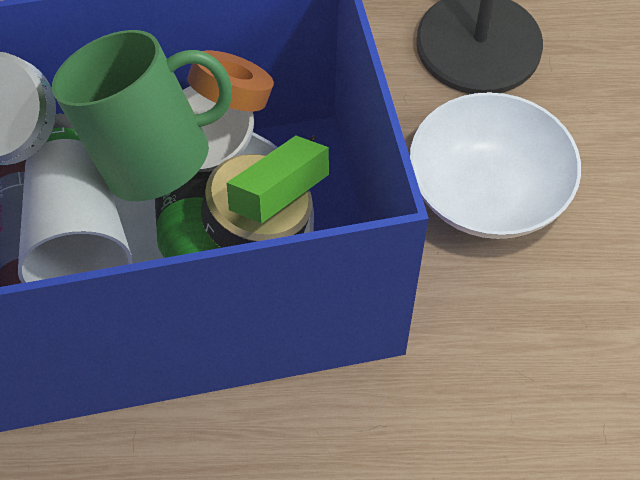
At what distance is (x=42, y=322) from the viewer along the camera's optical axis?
906 millimetres

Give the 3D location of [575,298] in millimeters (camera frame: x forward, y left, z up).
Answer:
(1117, -223, -51)

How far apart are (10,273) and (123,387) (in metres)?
0.14

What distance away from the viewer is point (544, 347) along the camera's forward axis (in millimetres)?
1092

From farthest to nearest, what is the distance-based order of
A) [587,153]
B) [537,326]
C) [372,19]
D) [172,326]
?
[372,19], [587,153], [537,326], [172,326]

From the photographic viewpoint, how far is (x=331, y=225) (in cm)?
114.8

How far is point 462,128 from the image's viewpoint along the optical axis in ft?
3.89

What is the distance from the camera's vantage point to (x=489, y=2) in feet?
3.92

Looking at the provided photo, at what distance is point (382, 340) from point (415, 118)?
258 millimetres

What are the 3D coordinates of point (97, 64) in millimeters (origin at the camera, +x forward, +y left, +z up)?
(974, 169, 134)

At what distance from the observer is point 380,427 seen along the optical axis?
105.2 centimetres

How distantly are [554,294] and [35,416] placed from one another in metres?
0.45

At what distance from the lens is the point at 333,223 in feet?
3.77

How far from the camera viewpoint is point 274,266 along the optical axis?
90.9 centimetres

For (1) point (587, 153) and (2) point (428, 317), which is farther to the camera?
(1) point (587, 153)

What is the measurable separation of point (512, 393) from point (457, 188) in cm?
20.5

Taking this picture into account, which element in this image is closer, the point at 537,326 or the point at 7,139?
the point at 7,139

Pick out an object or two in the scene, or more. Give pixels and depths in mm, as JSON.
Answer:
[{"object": "bowl", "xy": [495, 165], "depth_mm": 1183}, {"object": "block", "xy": [278, 179], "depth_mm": 961}]
